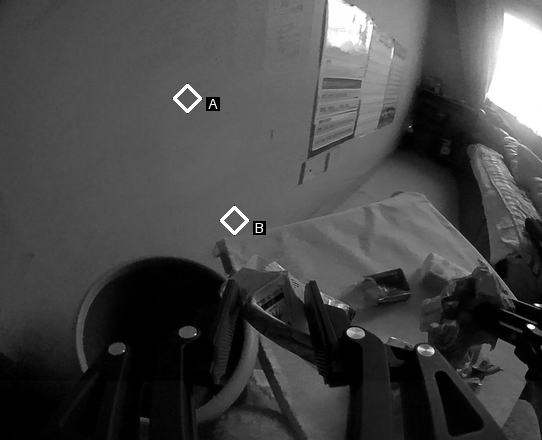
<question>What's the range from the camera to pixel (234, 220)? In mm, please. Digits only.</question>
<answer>641</answer>
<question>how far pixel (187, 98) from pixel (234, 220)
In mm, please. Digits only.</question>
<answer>355</answer>
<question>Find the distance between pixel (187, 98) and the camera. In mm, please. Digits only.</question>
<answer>365</answer>
